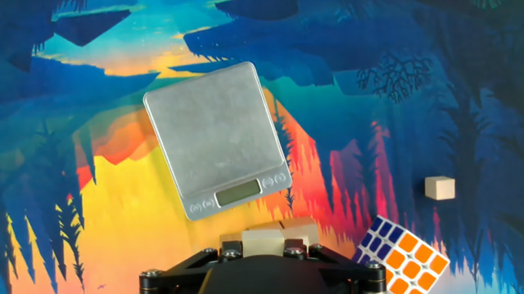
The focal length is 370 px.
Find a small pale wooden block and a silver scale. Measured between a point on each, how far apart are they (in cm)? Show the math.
Small pale wooden block: at (439, 184), depth ≈ 37.0 cm
Silver scale: at (208, 111), depth ≈ 33.9 cm
Gap across the image ≈ 23.6 cm
Depth gap = 37.0 - 33.9 = 3.1 cm
Straight-line distance = sqrt(gap across the image^2 + depth gap^2) = sqrt(23.6^2 + 3.1^2) = 23.8 cm
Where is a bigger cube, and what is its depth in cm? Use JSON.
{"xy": [415, 264], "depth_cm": 33.5}
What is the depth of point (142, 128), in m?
0.346
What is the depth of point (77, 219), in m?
0.347
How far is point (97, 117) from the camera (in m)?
0.340
